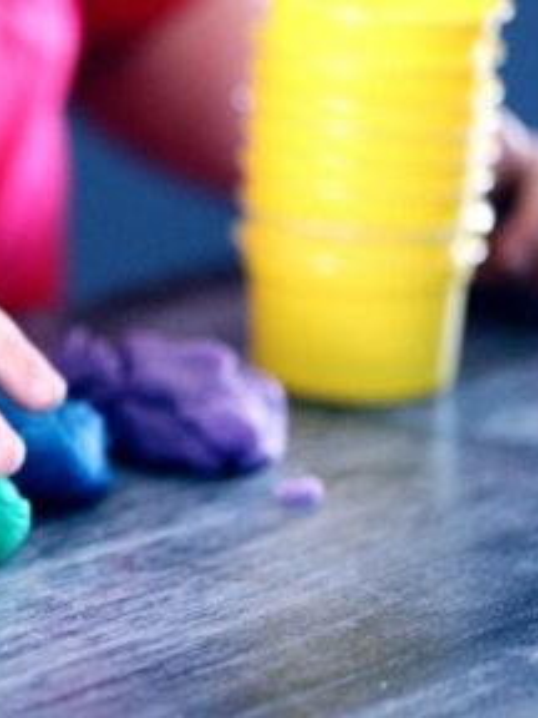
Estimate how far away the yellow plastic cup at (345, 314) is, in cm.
84.5
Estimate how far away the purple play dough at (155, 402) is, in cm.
78.5
